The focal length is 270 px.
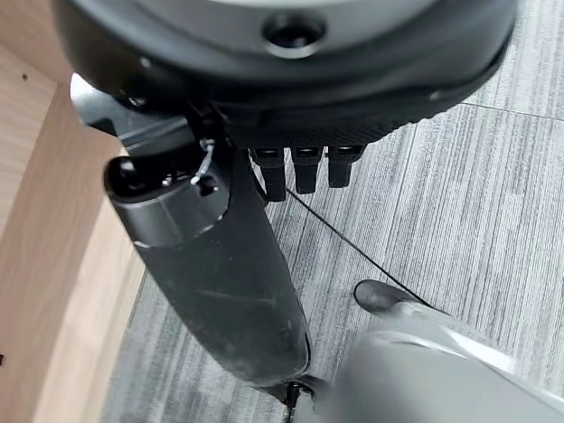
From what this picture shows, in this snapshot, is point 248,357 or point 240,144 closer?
point 240,144

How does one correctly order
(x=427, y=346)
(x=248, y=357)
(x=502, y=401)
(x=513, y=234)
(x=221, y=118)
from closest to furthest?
(x=221, y=118), (x=248, y=357), (x=502, y=401), (x=427, y=346), (x=513, y=234)

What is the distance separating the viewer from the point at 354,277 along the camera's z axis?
561 mm

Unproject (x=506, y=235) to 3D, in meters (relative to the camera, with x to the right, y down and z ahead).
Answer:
(0.436, 0.047, 0.534)

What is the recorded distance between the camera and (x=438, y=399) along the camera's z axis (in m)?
0.13

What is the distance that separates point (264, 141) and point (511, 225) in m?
0.65

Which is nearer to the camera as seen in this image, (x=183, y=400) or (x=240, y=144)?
(x=240, y=144)

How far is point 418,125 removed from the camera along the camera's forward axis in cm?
60.2

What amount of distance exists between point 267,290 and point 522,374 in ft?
2.13

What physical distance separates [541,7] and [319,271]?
0.76m

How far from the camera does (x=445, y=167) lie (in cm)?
57.7

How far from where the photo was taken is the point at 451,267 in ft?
1.77

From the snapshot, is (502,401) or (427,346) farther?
(427,346)

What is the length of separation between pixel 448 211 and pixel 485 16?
59.7cm

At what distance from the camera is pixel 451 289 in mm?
531

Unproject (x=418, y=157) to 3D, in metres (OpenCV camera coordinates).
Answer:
(0.289, -0.114, 0.589)

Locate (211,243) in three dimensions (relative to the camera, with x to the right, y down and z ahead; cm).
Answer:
(-1.9, 0.9, 7.4)

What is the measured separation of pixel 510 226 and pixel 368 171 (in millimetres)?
289

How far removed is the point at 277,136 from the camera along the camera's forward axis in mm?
70

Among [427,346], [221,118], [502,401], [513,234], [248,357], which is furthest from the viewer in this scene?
[513,234]

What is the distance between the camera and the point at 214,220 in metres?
0.07

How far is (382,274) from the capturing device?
0.55m

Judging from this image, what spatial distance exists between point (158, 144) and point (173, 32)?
2.6 cm
